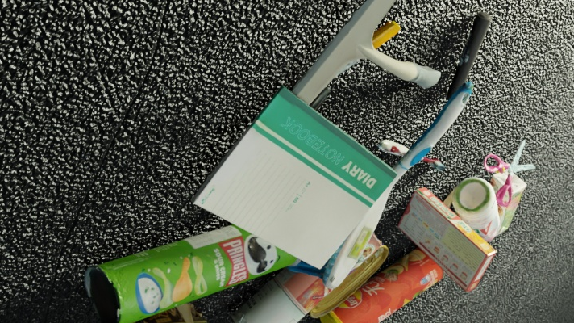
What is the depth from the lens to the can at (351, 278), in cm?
108.4
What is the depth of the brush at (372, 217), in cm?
92.9
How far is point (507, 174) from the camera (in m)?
1.246
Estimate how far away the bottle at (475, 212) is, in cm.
124.1
